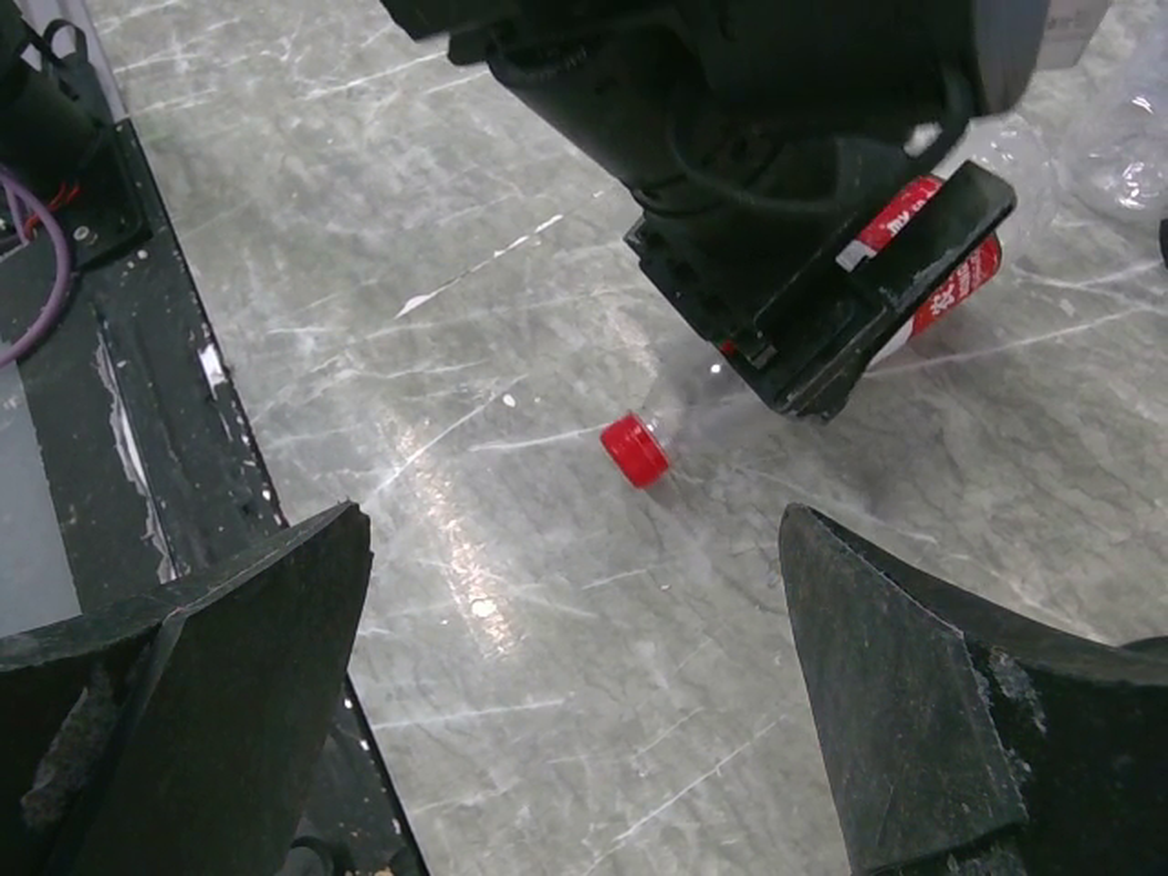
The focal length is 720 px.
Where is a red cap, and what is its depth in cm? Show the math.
Location: (626, 438)
Endpoints: (614, 421), (655, 479)
Span in the image = sqrt((655 - 614)^2 + (479 - 421)^2) = 71 px
Physical span ≈ 3.1 cm
Depth = focal length * physical span / span in the image = 720 * 3.1 / 71 = 31.4 cm
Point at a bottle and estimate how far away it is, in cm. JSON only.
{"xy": [1114, 156], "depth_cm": 35.4}
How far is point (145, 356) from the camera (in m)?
0.429
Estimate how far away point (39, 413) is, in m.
0.426
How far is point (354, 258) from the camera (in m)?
0.427
